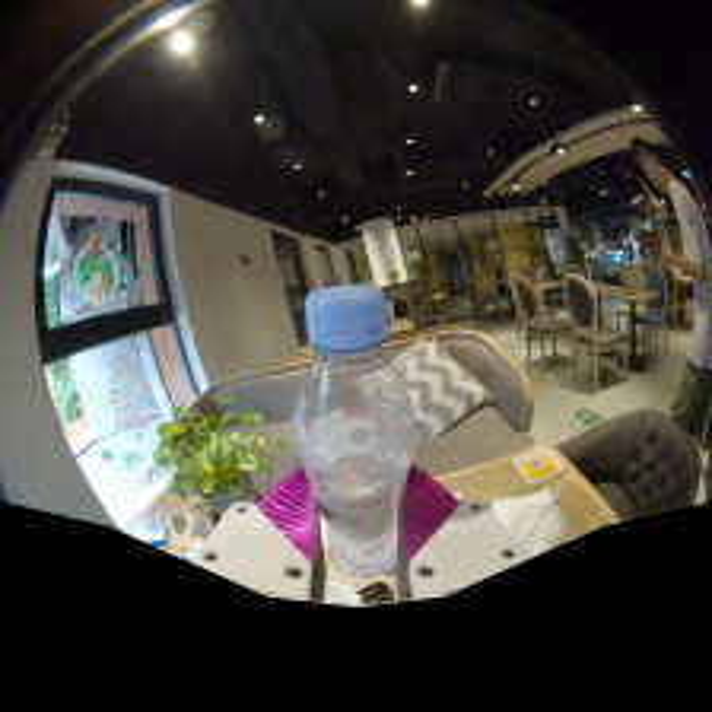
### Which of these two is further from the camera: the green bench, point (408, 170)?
no green bench visible

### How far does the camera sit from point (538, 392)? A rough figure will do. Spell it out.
two hundred eleven centimetres

